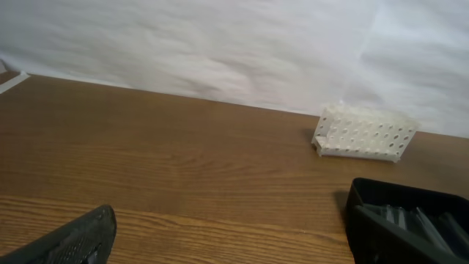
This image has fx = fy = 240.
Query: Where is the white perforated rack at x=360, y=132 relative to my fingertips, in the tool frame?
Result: Right 23.2 cm, down 13.0 cm and forward 35.5 cm
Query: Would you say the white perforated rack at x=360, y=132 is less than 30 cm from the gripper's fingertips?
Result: No
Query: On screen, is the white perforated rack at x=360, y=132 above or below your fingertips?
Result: Above
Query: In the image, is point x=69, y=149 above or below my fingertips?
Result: Above
